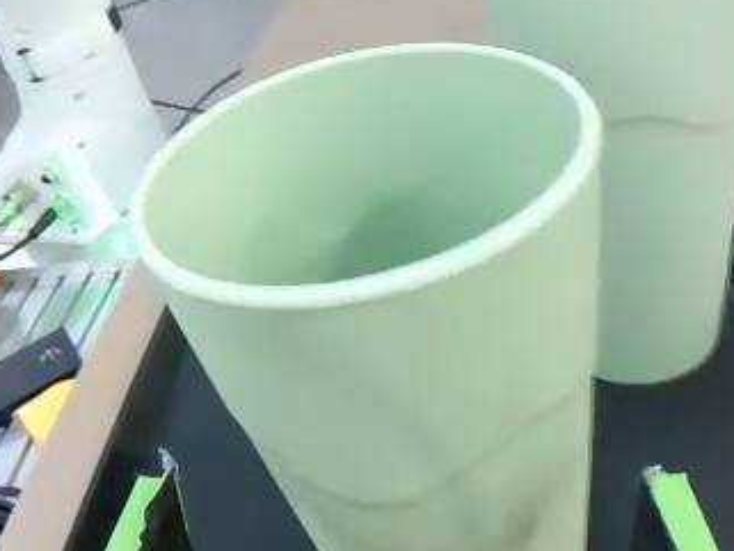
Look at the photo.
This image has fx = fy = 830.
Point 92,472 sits 13 inches from the camera.
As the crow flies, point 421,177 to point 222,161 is 2 inches.
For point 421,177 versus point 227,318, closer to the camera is point 227,318.
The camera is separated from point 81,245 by 28 inches.
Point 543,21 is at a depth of 8 inches.
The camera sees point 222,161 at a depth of 7 inches.
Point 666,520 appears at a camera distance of 5 inches.
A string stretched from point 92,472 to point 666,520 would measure 10 inches.
